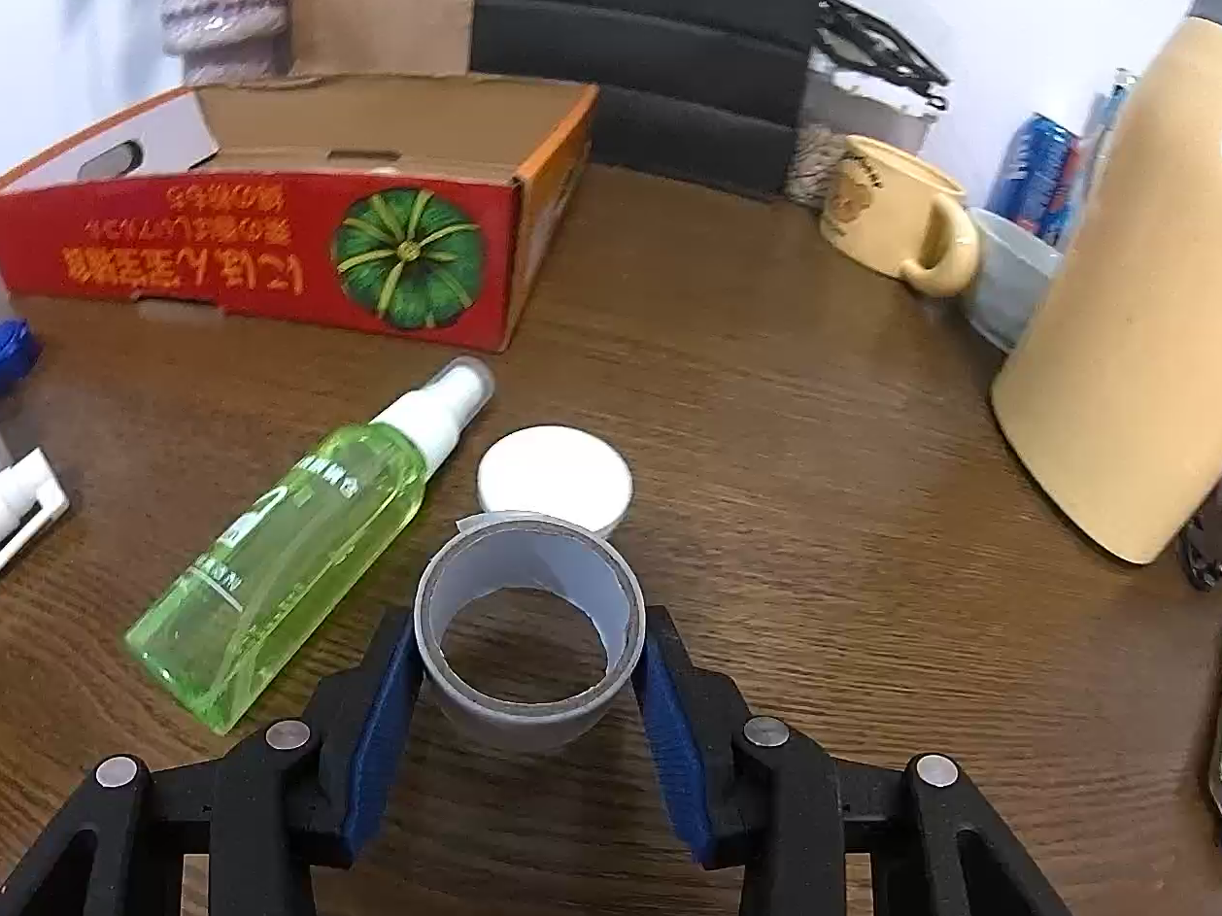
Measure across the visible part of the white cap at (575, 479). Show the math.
Actual size ≈ 4.2 cm
Endpoints: (480, 458), (633, 492)
Size in the image = √((633 - 480)² + (492 - 458)²) = 157 px
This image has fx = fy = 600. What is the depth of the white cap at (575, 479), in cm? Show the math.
Depth = focal length × actual size / size in the image = 600 × 4.2 / 157 = 16.1 cm
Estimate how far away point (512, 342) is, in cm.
23.1
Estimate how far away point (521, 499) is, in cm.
15.5
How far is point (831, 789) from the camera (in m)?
0.061
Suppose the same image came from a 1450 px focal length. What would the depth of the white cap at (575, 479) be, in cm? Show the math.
Depth = focal length × actual size / size in the image = 1450 × 4.2 / 157 = 38.8 cm
